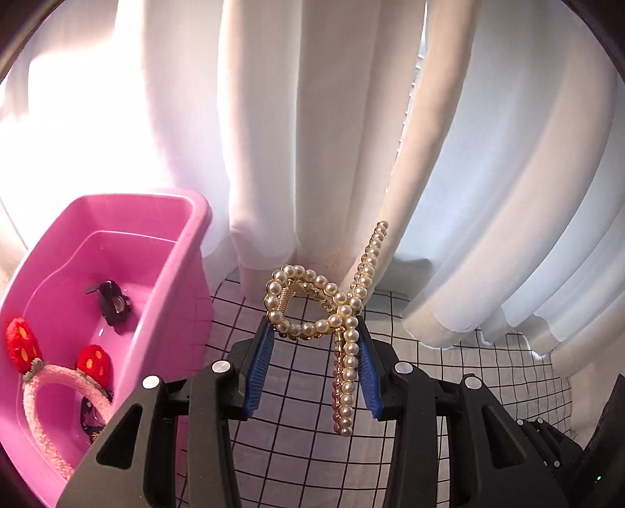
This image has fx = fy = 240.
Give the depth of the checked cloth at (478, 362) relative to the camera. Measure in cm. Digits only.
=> 33
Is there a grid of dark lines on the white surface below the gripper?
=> Yes, there is.
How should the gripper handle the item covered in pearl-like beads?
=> Hold it gently but securely so the beads aren't crushed or pulled off.
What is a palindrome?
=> A palindrome is a word or phrase that reads the same forwards and backwards, such as "level".
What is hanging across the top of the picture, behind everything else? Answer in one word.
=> Curtain
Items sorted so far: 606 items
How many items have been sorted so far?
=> 606 items
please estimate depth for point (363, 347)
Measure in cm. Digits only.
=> 9
